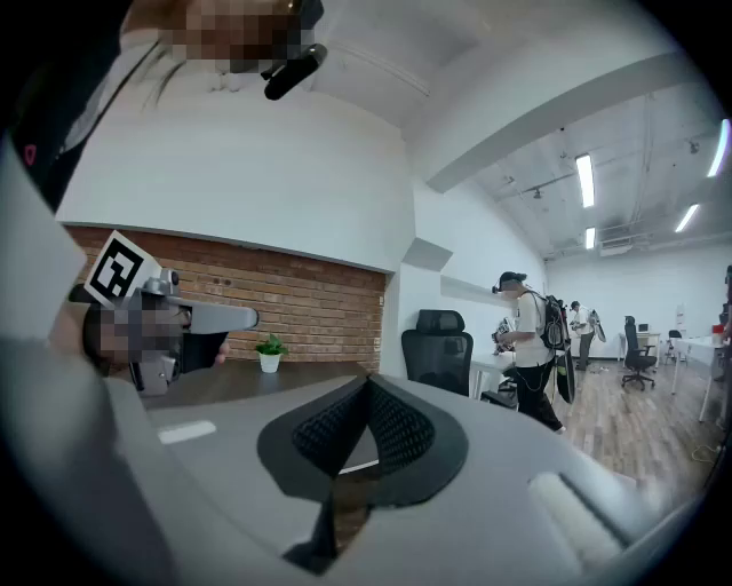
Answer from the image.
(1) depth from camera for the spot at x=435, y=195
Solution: Close to 121.6 cm.
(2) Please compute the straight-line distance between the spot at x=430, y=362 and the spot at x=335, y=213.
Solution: 114.5 cm or so.
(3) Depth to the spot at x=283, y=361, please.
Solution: It's roughly 94.2 cm from the lens.
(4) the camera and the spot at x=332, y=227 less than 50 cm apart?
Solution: no
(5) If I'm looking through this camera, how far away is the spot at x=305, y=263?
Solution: About 106.6 cm.
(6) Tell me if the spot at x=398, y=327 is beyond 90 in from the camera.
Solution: no
